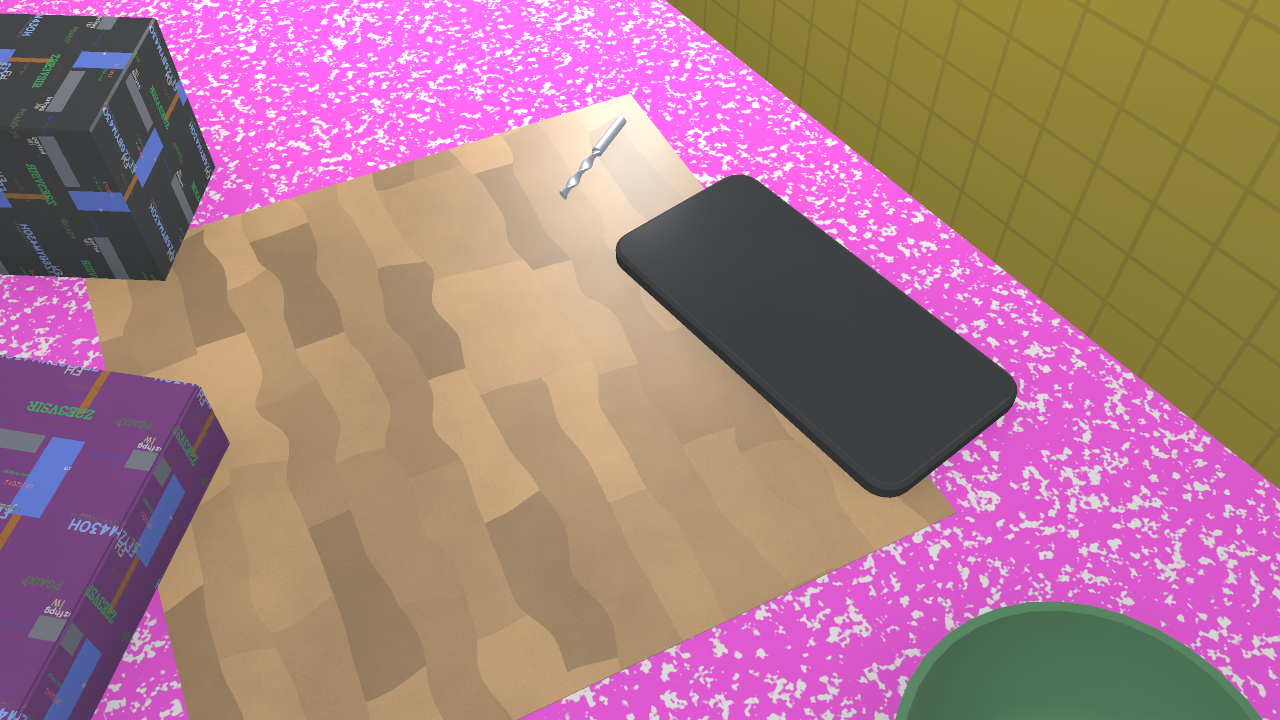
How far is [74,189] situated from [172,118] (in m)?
0.056

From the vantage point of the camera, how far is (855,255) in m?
0.443

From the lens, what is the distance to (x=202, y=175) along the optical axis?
1.552 ft

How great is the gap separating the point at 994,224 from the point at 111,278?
67.4cm

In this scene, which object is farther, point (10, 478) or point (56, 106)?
point (56, 106)

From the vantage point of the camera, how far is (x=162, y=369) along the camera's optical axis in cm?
41.5

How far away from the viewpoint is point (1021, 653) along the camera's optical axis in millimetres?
327

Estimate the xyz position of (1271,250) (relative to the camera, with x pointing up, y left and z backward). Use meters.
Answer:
(0.069, -0.399, -0.685)

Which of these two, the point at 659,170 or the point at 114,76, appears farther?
the point at 659,170

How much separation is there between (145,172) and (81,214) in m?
0.028

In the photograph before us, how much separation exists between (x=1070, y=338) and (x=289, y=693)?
312mm

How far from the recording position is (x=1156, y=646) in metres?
0.317

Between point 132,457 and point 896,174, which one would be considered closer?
point 132,457

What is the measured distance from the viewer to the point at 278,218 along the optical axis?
0.466 m

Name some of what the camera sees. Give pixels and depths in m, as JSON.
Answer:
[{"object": "phone", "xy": [818, 333], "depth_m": 0.415}]

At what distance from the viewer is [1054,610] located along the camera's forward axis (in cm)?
32.1

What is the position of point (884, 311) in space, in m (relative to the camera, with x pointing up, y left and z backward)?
(0.019, -0.095, -0.422)

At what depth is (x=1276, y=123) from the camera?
644mm
